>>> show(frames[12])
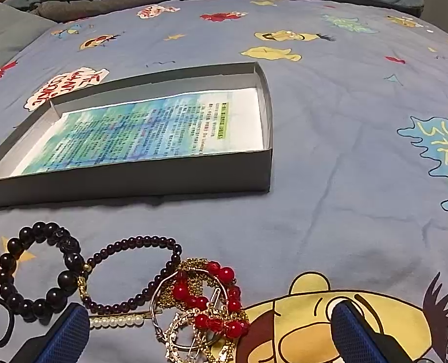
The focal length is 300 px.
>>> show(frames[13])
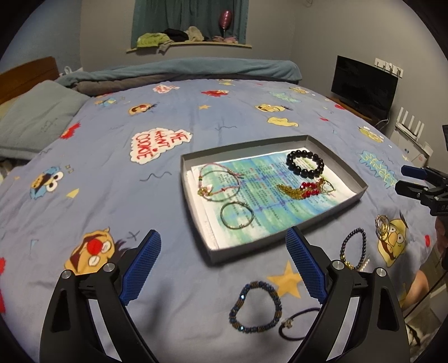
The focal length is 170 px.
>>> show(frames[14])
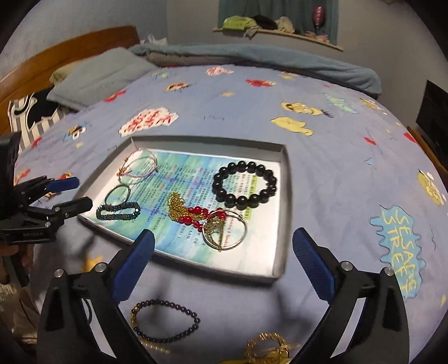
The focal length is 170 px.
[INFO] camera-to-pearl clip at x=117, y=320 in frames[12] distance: 15.7 cm.
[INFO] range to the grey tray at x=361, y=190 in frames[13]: 22.4 cm.
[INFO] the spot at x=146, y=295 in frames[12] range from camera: 16.9 cm.
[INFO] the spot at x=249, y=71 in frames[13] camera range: 100.6 cm.
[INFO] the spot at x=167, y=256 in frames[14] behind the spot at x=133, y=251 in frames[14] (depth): 5.7 cm.
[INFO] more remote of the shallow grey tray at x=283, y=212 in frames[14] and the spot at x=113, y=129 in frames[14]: The spot at x=113, y=129 in frames[14].
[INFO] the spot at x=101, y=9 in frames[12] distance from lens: 103.3 cm.
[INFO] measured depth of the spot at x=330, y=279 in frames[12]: 16.4 cm.
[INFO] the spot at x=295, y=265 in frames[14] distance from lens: 15.2 cm.
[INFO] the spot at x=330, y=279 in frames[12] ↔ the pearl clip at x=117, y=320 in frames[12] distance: 13.0 cm.
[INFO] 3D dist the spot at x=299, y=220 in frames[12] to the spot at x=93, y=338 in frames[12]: 15.4 cm.
